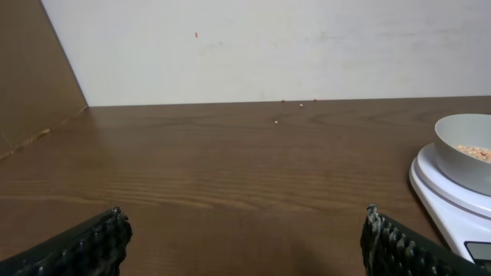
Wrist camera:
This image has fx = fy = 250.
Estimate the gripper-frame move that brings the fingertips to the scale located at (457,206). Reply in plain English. The hand-frame displacement from the fingertips to the scale located at (457,206) is 224 mm right, 109 mm down and 134 mm forward.
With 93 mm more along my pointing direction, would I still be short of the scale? Yes.
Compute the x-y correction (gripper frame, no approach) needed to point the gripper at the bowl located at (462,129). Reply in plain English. Aligning the claw with the bowl located at (462,129) in the tool frame takes 276 mm right and 57 mm down.
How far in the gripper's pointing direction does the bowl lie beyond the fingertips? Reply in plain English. Projected onto the approach axis, the distance from the fingertips to the bowl comes to 218 mm.
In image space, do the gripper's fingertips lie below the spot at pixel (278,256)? No.
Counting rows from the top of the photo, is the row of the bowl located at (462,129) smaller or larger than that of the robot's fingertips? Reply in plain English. The row number is smaller for the bowl located at (462,129).
